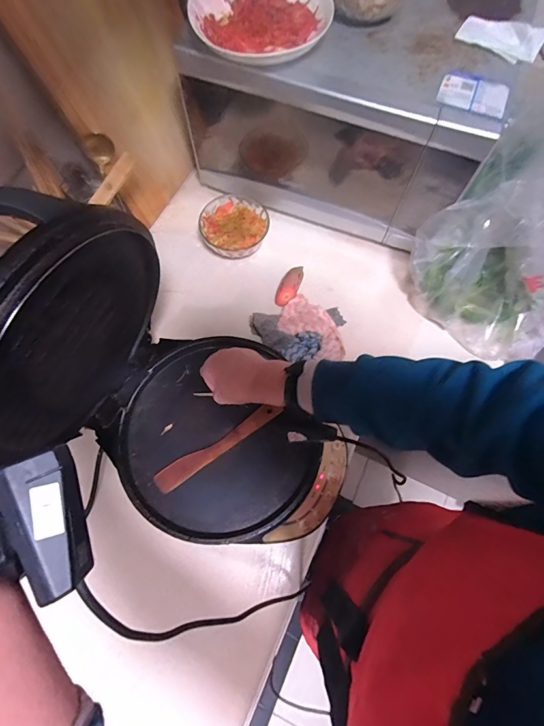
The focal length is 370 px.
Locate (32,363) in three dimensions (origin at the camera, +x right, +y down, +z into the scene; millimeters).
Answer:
(-200, 0, 310)

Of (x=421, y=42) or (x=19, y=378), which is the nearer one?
(x=19, y=378)

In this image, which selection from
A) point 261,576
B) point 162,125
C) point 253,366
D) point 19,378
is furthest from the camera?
point 162,125

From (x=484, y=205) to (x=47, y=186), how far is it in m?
0.622

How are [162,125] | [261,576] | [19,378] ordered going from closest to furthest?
[19,378] < [261,576] < [162,125]

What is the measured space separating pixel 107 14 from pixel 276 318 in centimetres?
48.7

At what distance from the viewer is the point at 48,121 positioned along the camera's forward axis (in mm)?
514

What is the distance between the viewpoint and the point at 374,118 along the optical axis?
49.0cm

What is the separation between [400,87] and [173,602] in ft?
2.442

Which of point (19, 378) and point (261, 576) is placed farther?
point (261, 576)

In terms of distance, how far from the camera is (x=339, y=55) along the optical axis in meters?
0.488

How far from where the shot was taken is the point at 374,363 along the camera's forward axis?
388mm

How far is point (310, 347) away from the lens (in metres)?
0.607

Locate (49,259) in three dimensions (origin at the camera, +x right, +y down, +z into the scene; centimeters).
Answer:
(-15.9, -7.4, 26.6)

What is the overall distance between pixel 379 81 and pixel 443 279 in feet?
0.966

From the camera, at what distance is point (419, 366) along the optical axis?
360 millimetres

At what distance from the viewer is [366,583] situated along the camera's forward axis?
0.416m

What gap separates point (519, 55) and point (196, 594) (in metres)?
0.845

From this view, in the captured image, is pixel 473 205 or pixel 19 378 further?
pixel 473 205

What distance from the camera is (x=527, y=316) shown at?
59.9cm

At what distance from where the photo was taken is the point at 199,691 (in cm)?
46.6

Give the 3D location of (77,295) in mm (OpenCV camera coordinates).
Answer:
(-169, -59, 323)

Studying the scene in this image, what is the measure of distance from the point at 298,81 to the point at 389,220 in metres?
0.259
